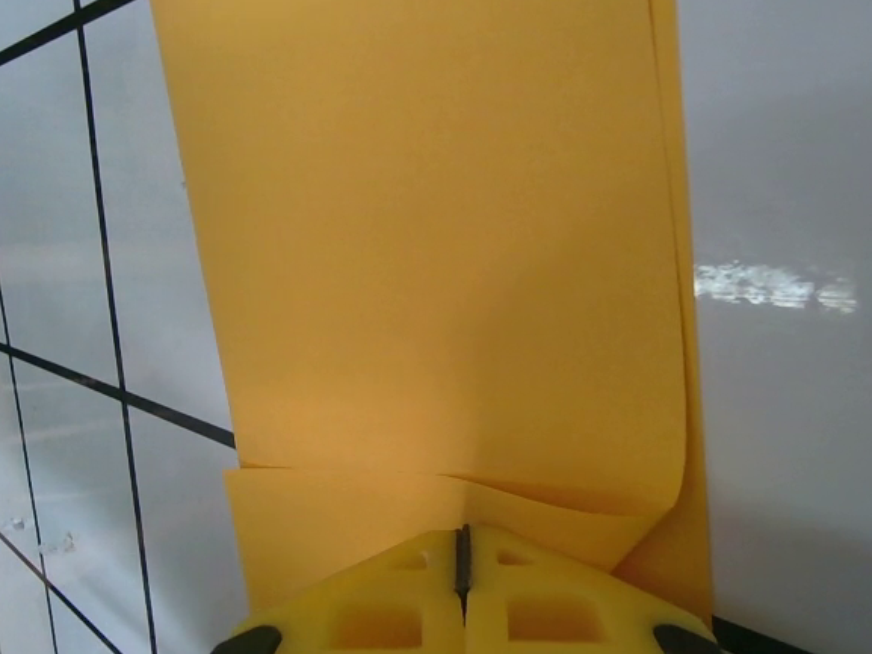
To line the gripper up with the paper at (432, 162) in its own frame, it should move 0.5 centimeters to the left and 5.7 centimeters up.
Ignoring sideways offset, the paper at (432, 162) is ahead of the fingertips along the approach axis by 2.2 centimeters.
